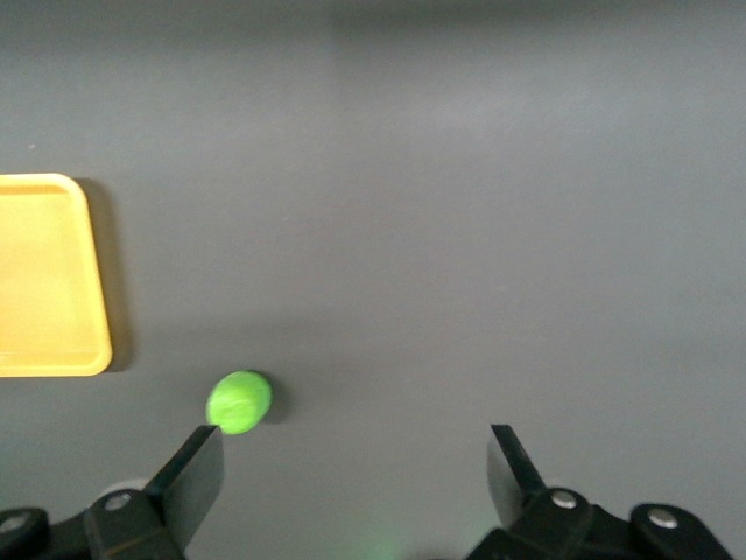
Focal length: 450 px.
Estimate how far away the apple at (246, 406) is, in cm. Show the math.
Actual span ≈ 7.4 cm
Opposite edges: (216, 386), (264, 417)
Span in pixels = sqrt((264 - 216)^2 + (417 - 386)^2) = 57 px
Depth = focal length * actual span / span in pixels = 450 * 7.4 / 57 = 58.4 cm
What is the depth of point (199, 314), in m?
0.61
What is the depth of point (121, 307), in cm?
60.9
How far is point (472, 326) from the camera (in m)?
0.60
